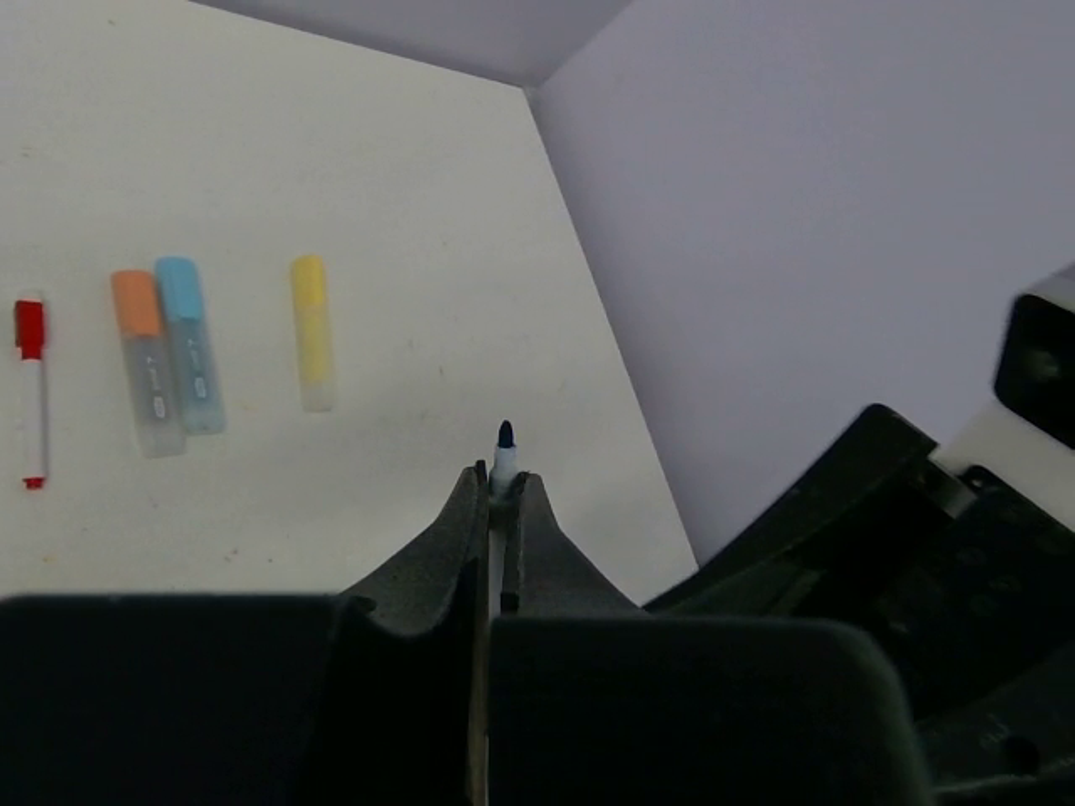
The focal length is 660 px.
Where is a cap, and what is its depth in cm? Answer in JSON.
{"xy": [131, 284], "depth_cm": 40.3}
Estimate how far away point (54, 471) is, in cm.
36.0
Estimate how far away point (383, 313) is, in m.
0.55
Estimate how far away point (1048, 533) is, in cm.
16.3
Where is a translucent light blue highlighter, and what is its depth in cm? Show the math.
Pixel: (177, 272)
Endpoints: (173, 257), (206, 432)
Apparent size = √((206 - 173)² + (432 - 257)²) = 178 px
Actual size ≈ 11.7 cm
Distance = focal length × actual size / apparent size = 660 × 11.7 / 178 = 43.4 cm
